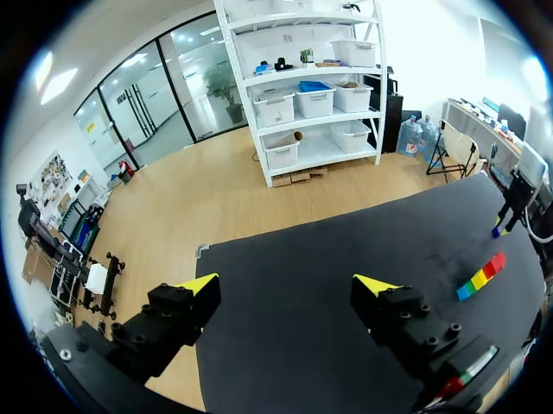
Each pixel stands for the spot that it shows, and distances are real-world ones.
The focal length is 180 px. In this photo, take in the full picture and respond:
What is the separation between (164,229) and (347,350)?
1.795 m

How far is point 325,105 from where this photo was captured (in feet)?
3.889

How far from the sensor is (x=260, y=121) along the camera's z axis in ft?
4.245

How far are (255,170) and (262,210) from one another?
1.929 ft

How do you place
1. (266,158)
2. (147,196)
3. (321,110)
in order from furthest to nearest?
(147,196), (266,158), (321,110)

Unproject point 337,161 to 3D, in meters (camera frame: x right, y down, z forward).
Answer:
(0.485, -0.451, 1.578)

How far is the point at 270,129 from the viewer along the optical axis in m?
1.262

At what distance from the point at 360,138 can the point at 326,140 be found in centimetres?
39.8

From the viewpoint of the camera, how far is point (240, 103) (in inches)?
95.23

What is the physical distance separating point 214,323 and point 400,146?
87.40 inches

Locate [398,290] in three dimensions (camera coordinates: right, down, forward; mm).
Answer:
(57, 40, 71)

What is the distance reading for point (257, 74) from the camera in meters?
1.094

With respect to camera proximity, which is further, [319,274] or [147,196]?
[147,196]

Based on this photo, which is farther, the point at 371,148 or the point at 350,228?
the point at 371,148

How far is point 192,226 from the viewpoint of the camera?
1.475m

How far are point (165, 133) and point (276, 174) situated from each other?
2382 millimetres

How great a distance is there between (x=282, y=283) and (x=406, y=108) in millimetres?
2430

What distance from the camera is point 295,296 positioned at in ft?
1.059

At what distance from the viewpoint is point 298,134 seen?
132.0cm

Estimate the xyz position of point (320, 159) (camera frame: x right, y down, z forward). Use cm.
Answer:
(31.6, -45.3, 155.3)

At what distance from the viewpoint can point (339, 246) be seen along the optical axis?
380mm

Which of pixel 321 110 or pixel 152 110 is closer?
pixel 321 110

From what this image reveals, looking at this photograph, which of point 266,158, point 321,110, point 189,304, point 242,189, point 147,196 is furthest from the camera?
point 147,196
